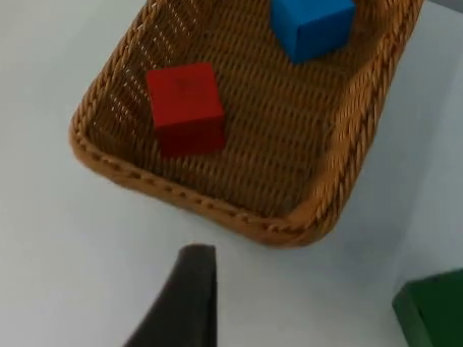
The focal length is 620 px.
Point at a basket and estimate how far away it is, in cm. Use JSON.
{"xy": [131, 76], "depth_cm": 47.0}
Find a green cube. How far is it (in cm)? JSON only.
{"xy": [451, 310], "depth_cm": 37.3}
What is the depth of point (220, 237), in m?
0.453
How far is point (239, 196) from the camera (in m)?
0.456
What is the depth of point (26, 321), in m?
0.429
